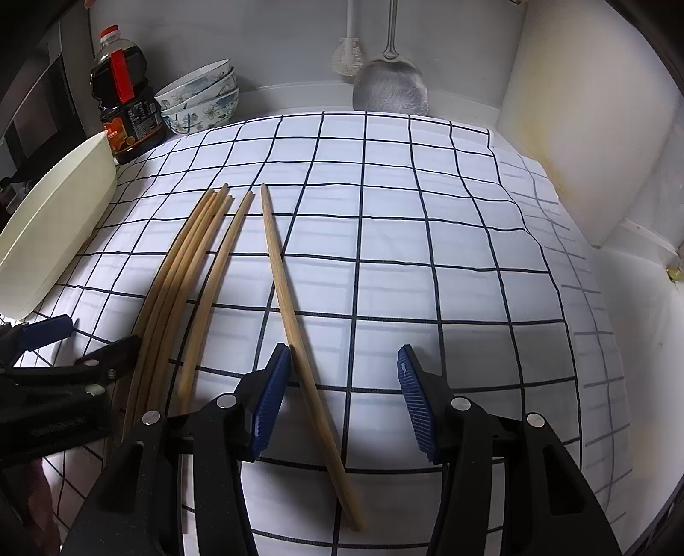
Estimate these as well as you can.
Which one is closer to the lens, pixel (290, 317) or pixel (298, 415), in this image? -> pixel (298, 415)
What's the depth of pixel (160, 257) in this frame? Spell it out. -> seventeen centimetres
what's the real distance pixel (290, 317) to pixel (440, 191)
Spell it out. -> sixteen centimetres
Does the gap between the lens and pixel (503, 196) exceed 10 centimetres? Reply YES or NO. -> YES
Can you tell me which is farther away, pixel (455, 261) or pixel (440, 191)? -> pixel (440, 191)
